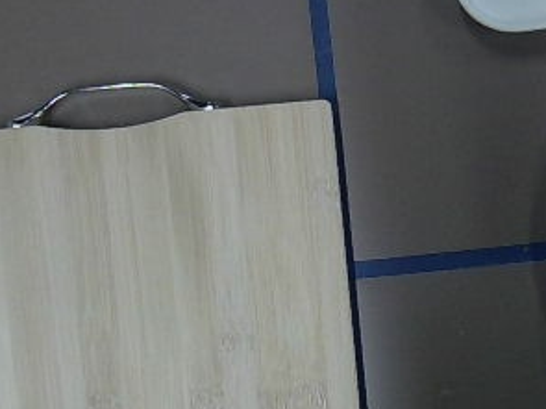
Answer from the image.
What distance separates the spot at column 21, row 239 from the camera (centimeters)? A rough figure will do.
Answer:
about 50cm
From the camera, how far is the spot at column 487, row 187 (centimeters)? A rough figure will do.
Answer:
about 47cm
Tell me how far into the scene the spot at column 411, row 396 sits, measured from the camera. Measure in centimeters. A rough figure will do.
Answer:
about 48cm
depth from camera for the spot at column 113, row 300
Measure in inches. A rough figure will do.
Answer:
about 19in
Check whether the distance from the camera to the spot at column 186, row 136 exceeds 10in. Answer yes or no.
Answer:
yes
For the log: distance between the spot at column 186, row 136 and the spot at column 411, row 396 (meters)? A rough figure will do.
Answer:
about 0.19m
